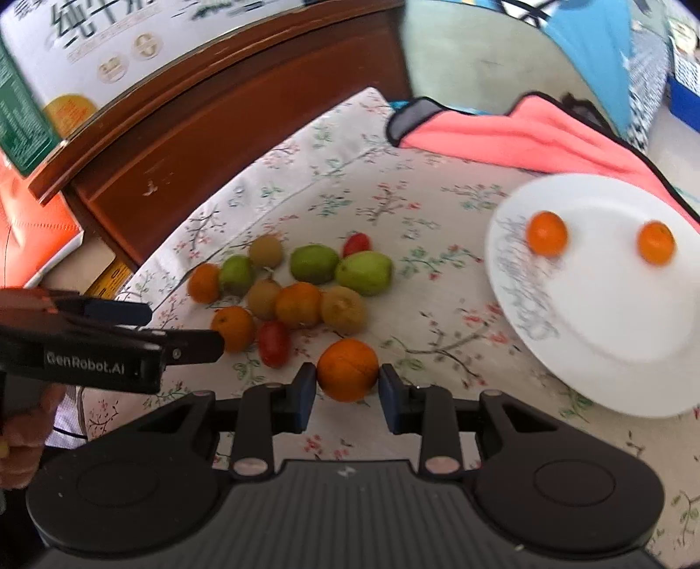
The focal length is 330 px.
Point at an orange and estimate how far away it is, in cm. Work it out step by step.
Position in the image: (347, 370)
Edge pixels: (330, 397), (364, 343)
Span in pixels = sqrt((364 - 330)^2 + (397 - 343)^2) = 64 px
Physical span: about 2.8 cm
Distance from the camera = focal length * physical span / span in pixels = 330 * 2.8 / 64 = 14.4 cm
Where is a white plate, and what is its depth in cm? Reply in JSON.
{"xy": [613, 315], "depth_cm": 15.0}
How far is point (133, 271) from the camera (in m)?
0.32
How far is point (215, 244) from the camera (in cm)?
31.0
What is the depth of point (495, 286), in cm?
17.5
